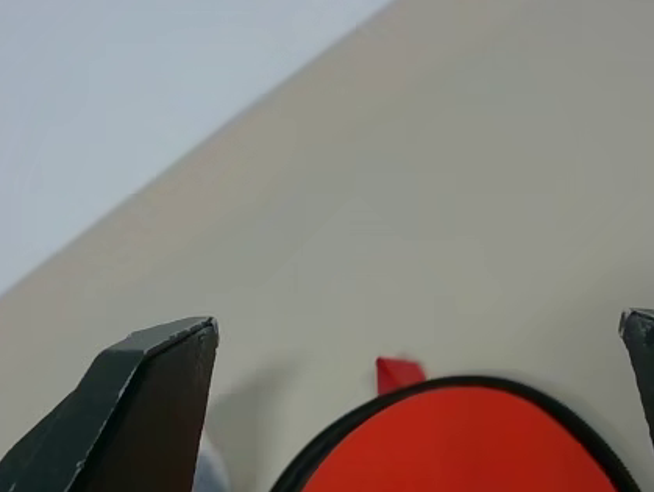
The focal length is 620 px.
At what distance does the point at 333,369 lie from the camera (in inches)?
11.99

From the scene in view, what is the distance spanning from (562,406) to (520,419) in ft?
0.052

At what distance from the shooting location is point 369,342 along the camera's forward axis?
301 mm

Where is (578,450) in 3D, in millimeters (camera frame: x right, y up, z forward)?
(85, -69, 202)

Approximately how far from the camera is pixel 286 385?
31.5cm

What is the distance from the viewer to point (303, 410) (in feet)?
0.983

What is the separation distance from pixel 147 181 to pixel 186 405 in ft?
1.922

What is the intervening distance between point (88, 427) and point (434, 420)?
0.649 ft

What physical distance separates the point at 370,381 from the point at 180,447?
210mm

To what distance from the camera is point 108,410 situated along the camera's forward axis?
6.6 centimetres

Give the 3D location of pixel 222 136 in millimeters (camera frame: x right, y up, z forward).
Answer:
(-99, 104, 595)

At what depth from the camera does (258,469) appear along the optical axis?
29.3cm

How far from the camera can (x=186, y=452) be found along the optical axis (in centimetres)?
8.6

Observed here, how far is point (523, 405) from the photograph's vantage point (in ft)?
0.733

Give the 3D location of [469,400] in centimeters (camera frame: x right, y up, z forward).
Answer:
(5.6, -6.1, 23.9)

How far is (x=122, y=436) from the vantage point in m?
0.066
